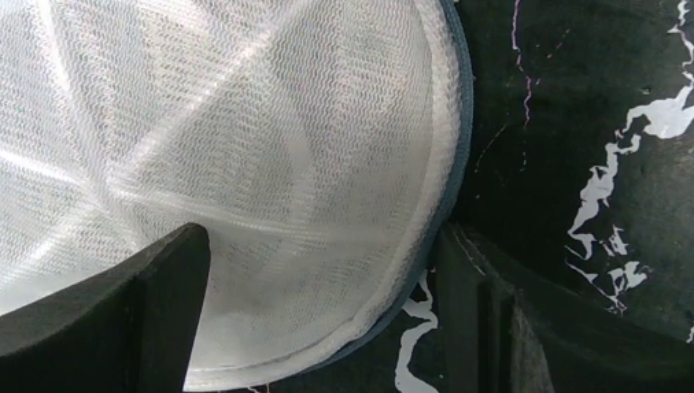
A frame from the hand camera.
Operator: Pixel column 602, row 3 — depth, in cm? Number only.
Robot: 11.9
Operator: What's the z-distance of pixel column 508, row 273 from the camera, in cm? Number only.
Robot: 10.7
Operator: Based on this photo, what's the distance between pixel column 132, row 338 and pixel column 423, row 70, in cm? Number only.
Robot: 8.0
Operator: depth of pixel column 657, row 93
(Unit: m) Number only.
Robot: 0.122
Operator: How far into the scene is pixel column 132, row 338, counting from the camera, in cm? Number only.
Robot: 9.2
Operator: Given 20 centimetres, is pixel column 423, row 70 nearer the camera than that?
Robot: yes
